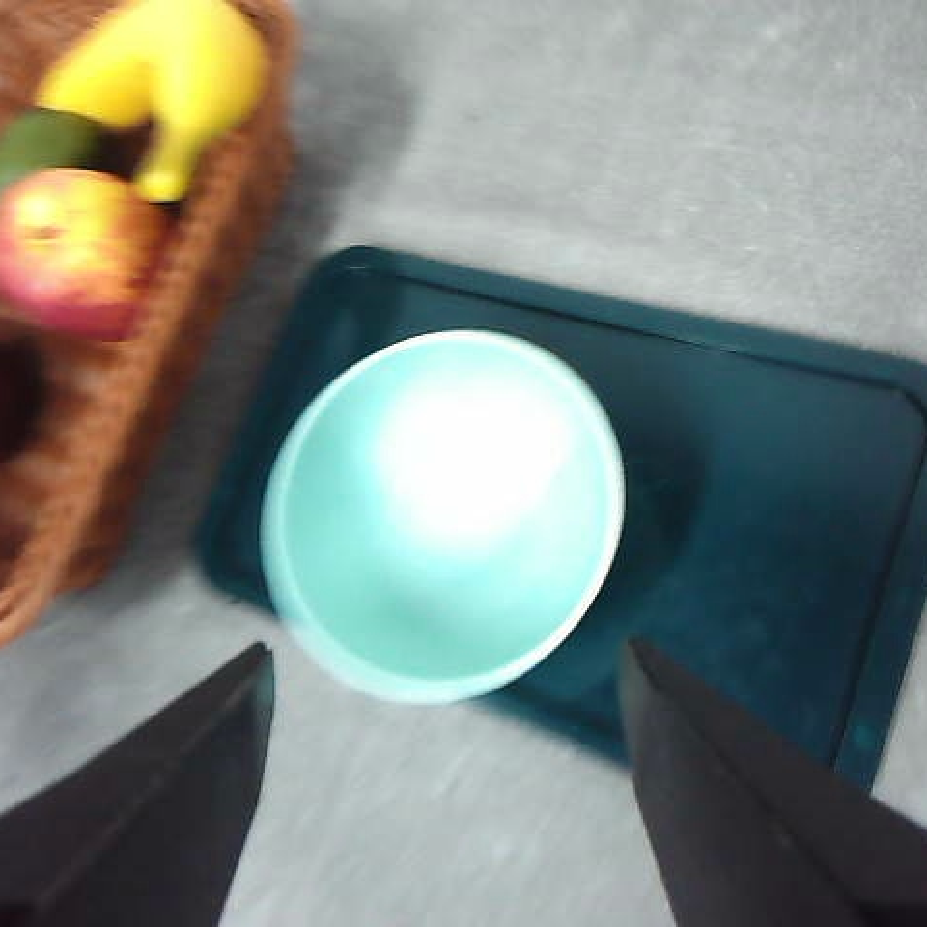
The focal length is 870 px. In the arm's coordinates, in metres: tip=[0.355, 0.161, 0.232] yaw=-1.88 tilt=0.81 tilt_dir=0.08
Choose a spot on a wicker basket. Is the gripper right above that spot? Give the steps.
Wicker basket: at (101, 485)
Where the gripper would land: (655, 745)
Offset right in the image ≈ -0.188 m
Offset up in the image ≈ 0.091 m
Image right, in the arm's axes = (cos(yaw), sin(yaw)) = (cos(-1.88), sin(-1.88)) = (-0.304, -0.953)
Image up, in the arm's axes = (-sin(yaw), cos(yaw)) = (0.953, -0.304)
Move = offset right · image right + offset up · image up = -0.188 · (-0.304, -0.953) + 0.091 · (0.953, -0.304) = (0.144, 0.151) m
New position = tip + move = (0.355, 0.161) + (0.144, 0.151) = (0.499, 0.312) m
Length of the move = √(0.144² + 0.151²) = 0.209 m
Lined up (within 0.02 m)? 0.209 ≥ 0.02, so no
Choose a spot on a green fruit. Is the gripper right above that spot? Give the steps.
Green fruit: at (28, 153)
Where the gripper would land: (655, 745)
Offset right in the image ≈ -0.234 m
Offset up in the image ≈ 0.241 m
Image right, in the arm's axes = (cos(yaw), sin(yaw)) = (cos(-1.88), sin(-1.88)) = (-0.304, -0.953)
Image up, in the arm's axes = (-sin(yaw), cos(yaw)) = (0.953, -0.304)
Move = offset right · image right + offset up · image up = -0.234 · (-0.304, -0.953) + 0.241 · (0.953, -0.304) = (0.301, 0.150) m
New position = tip + move = (0.355, 0.161) + (0.301, 0.150) = (0.656, 0.311) m
Length of the move = √(0.301² + 0.150²) = 0.336 m
Lined up (within 0.02 m)? 0.336 ≥ 0.02, so no
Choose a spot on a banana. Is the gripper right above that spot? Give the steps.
Banana: at (167, 80)
Where the gripper would land: (655, 745)
Offset right in the image ≈ -0.139 m
Offset up in the image ≈ 0.226 m
Image right, in the arm's axes = (cos(yaw), sin(yaw)) = (cos(-1.88), sin(-1.88)) = (-0.304, -0.953)
Image up, in the arm's axes = (-sin(yaw), cos(yaw)) = (0.953, -0.304)
Move = offset right · image right + offset up · image up = -0.139 · (-0.304, -0.953) + 0.226 · (0.953, -0.304) = (0.258, 0.064) m
New position = tip + move = (0.355, 0.161) + (0.258, 0.064) = (0.613, 0.225) m
Length of the move = √(0.258² + 0.064²) = 0.266 m
Lined up (within 0.02 m)? 0.266 ≥ 0.02, so no
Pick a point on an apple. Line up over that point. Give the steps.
Apple: at (70, 253)
Where the gripper would land: (655, 745)
Offset right in the image ≈ -0.200 m
Offset up in the image ≈ 0.184 m
Image right, in the arm's axes = (cos(yaw), sin(yaw)) = (cos(-1.88), sin(-1.88)) = (-0.304, -0.953)
Image up, in the arm's axes = (-sin(yaw), cos(yaw)) = (0.953, -0.304)
Move = offset right · image right + offset up · image up = -0.200 · (-0.304, -0.953) + 0.184 · (0.953, -0.304) = (0.236, 0.135) m
New position = tip + move = (0.355, 0.161) + (0.236, 0.135) = (0.591, 0.296) m
Length of the move = √(0.236² + 0.135²) = 0.272 m
Lined up already (within 0.02 m)? 0.272 ≥ 0.02, so no
